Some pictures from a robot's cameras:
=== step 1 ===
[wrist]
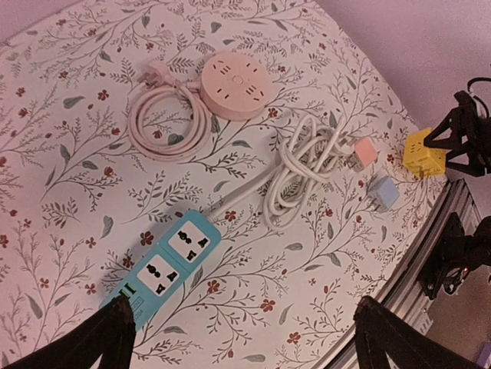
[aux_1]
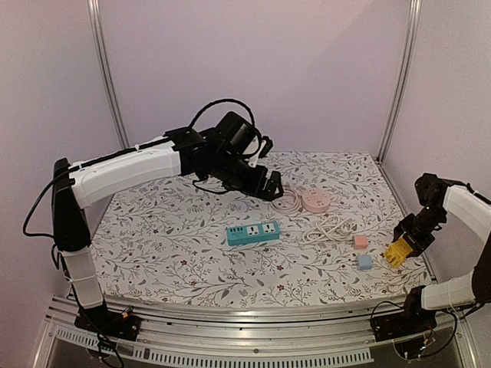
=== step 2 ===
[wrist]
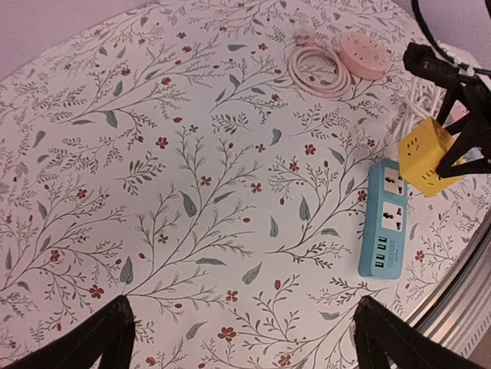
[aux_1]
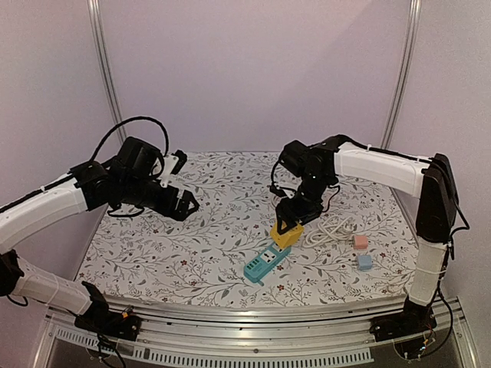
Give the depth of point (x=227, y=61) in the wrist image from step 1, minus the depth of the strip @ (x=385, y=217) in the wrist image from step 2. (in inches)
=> 1.9 inches
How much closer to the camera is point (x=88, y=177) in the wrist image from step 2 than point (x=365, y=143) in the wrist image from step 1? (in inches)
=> 2.8 inches
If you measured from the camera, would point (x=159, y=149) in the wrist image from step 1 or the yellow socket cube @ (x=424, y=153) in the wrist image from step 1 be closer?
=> point (x=159, y=149) in the wrist image from step 1
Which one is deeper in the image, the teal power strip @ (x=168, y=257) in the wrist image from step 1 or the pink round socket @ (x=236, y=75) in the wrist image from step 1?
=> the pink round socket
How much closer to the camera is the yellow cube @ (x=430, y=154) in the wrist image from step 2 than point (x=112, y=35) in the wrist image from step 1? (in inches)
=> 4.5 inches
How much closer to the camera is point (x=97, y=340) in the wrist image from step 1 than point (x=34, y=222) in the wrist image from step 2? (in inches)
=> 8.4 inches
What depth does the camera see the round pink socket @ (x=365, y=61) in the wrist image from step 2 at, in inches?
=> ~15.0 inches
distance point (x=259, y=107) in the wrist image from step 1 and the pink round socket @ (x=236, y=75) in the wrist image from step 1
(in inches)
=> ~2.2 inches
